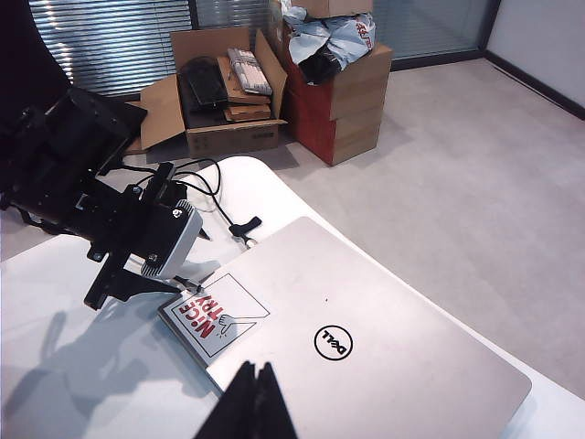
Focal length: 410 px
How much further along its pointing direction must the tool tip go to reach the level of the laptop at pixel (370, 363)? Around 218 millimetres to go.
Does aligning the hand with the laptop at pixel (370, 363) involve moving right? Yes
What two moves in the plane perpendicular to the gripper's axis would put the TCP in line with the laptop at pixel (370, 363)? The gripper should go 77 millimetres right and 259 millimetres down.
